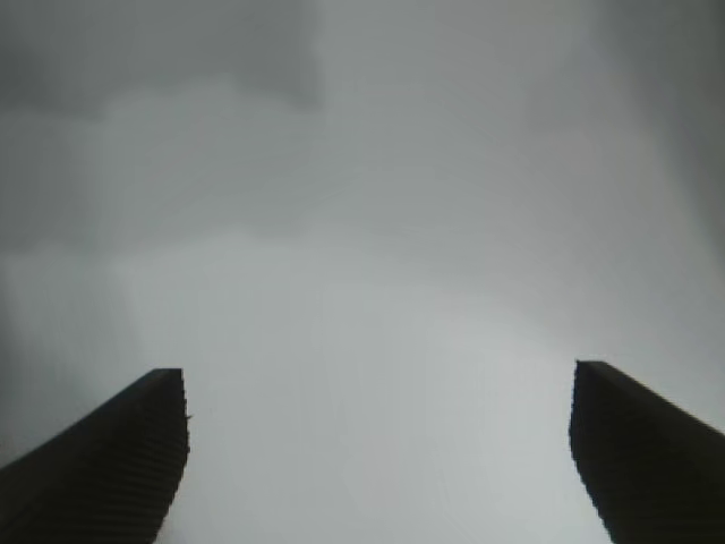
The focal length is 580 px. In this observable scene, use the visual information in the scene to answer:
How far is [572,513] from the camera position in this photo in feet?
1.117

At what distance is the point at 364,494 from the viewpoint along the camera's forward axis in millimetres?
328

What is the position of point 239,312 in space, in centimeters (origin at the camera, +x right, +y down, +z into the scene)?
(-6.6, 2.8, 30.4)

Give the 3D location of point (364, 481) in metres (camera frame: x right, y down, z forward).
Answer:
(-0.001, 0.125, 0.328)

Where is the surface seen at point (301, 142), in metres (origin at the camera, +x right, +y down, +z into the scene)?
(-0.033, -0.059, 0.294)

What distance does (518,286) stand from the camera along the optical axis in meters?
0.315

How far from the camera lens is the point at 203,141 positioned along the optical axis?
0.290 meters

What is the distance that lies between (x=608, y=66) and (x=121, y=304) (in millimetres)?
278

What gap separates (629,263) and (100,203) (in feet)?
0.911

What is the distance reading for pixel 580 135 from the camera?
0.307m

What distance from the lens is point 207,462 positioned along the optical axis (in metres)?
0.315

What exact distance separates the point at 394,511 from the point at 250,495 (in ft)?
0.266

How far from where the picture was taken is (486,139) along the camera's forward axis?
303 millimetres

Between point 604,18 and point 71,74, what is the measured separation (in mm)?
265

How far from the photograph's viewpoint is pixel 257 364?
0.309 m

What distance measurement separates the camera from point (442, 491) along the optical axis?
33.2cm

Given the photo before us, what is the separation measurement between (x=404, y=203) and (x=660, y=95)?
14.6cm

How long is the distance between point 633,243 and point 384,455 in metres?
0.180
